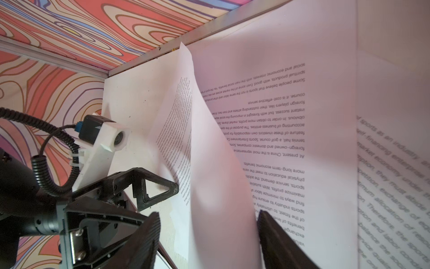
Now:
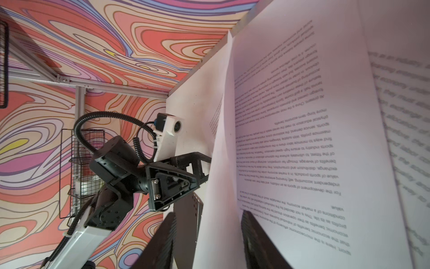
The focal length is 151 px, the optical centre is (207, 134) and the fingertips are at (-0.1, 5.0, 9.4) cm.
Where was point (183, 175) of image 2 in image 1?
[131, 219]
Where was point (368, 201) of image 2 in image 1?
out of view
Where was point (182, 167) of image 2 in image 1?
[120, 192]
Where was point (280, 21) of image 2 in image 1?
[268, 46]
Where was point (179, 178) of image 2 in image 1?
[123, 224]
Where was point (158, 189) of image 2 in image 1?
[83, 242]
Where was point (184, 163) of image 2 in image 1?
[123, 186]
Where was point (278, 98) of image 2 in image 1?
[251, 136]
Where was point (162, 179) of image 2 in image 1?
[91, 226]
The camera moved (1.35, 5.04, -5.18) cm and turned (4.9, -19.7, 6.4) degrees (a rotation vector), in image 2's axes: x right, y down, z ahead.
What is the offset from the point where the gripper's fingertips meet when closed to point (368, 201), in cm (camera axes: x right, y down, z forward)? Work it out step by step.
In image 1: out of view, so can't triangulate
Depth ≈ 11.7 cm
Right of the camera ≈ 12.6 cm
Down from the camera ≈ 4.9 cm
From the fingertips = (right, down, depth) - fingertips = (12.6, 4.9, 11.7) - (-0.1, 5.0, 9.4) = (12.7, -0.1, 2.3) cm
If I closed now, would that point be between the fingertips? no
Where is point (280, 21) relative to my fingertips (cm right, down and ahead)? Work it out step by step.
In image 1: (268, 46)
Lens distortion: small
Without the rotation = (268, 46) rotated by (-4.9, 19.7, -6.4) degrees = (323, 36)
Disparity in x = 323 - 280 = 43 px
Pixels from centre = 323 - 207 = 116 px
Depth = (focal length × move right - pixels from centre × move ahead) / disparity = (151 × 1.35 - 116 × (-5.18)) / 43 = (203.85 - (-600.88)) / 43 = 804.73 / 43 = 18.7 cm
Right of the camera ≈ 9.2 cm
Down from the camera ≈ -13.2 cm
From the fingertips = (right, down, depth) - fingertips = (9.2, -13.2, 18.7) - (-0.1, 5.0, 9.4) = (9.3, -18.2, 9.3) cm
If I closed now, would that point be between the fingertips? no
